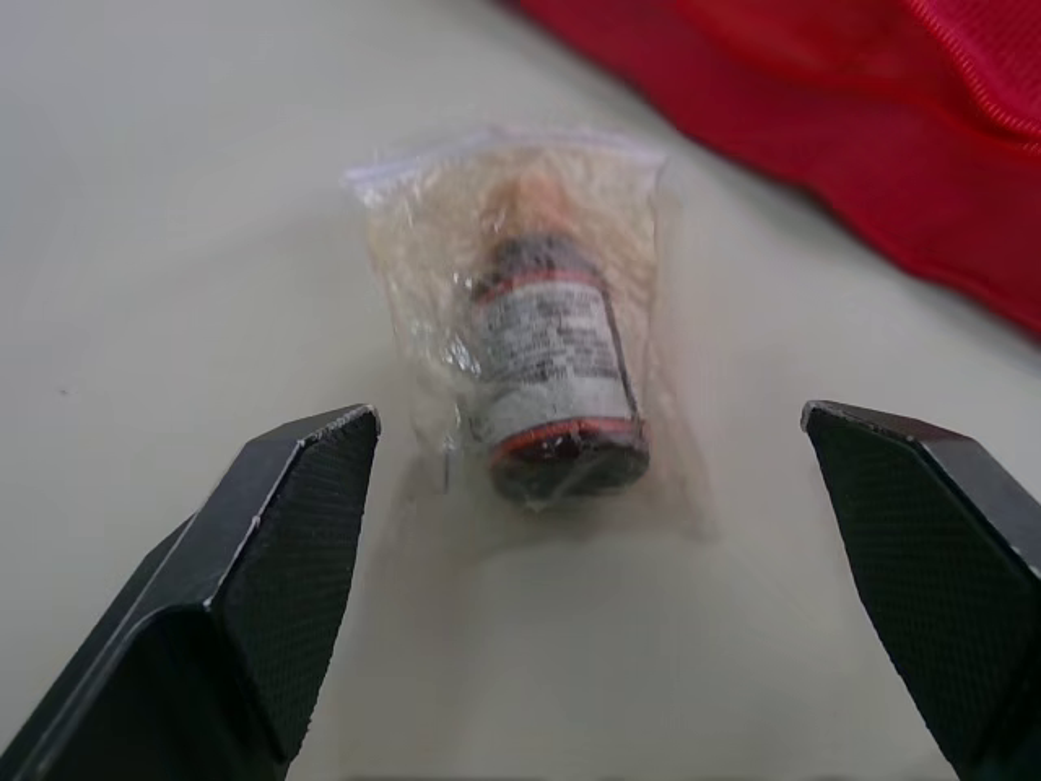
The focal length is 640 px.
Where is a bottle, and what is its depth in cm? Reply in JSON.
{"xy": [558, 422], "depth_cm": 10.1}
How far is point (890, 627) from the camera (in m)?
0.078
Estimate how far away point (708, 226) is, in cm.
14.4
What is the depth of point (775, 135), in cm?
15.5
